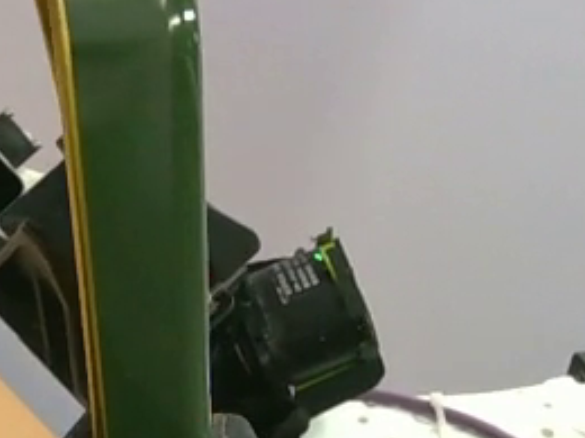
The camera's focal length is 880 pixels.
- Let me know the depth of the point at (169, 23).
(A) 0.089 m (B) 0.191 m
- (A) 0.089 m
- Let me know the depth of the point at (183, 171).
(A) 0.051 m (B) 0.092 m
- (B) 0.092 m
- Let me know the depth of the point at (487, 304).
(A) 0.825 m (B) 0.412 m
- (A) 0.825 m
- Let me know the depth of the point at (349, 176).
(A) 0.271 m (B) 0.471 m (C) 0.819 m
- (C) 0.819 m
- Let me know the depth of the point at (282, 214).
(A) 0.409 m (B) 0.826 m (C) 1.667 m (D) 3.367 m
- (B) 0.826 m
- Let me know the depth of the point at (453, 248).
(A) 1.335 m (B) 0.820 m (C) 0.504 m
- (B) 0.820 m
- Give me the depth of the point at (147, 241).
(A) 0.064 m (B) 0.093 m
- (B) 0.093 m
